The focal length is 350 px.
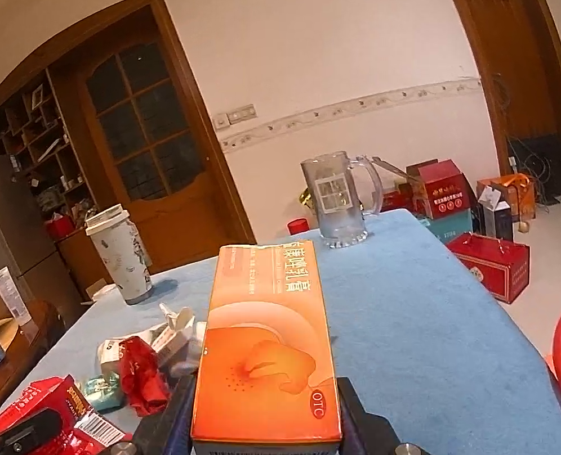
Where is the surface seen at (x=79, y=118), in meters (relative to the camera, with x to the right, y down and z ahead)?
(-1.527, -0.926, 2.289)

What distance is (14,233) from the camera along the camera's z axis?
1.728 meters

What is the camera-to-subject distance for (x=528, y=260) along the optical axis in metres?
1.336

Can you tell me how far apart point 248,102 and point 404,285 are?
76.42 inches

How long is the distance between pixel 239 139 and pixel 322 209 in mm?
1712

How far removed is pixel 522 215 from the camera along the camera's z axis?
77.22 inches

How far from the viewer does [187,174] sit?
252.0 cm

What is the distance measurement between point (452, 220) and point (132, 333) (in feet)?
5.541

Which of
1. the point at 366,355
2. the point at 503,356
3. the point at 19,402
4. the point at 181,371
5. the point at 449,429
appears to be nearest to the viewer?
the point at 19,402

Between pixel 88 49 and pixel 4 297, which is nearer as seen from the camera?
pixel 4 297

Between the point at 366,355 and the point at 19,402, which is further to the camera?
the point at 366,355

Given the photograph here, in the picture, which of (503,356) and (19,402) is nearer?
(19,402)

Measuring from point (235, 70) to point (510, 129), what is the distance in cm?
204.4

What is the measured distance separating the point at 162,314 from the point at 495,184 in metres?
2.043

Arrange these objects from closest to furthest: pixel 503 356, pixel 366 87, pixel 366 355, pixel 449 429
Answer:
pixel 449 429 → pixel 503 356 → pixel 366 355 → pixel 366 87

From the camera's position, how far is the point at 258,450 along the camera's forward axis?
8.4 cm

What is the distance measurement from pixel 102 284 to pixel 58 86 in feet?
5.279

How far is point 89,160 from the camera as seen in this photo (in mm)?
2327

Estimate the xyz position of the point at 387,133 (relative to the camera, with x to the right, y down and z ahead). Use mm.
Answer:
(691, -635, 2129)

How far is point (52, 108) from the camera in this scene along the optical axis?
2173 mm

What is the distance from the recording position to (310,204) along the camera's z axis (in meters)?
2.077

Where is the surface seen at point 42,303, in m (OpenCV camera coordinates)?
(-0.701, 0.192, 0.827)

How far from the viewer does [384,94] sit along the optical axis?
2058 millimetres
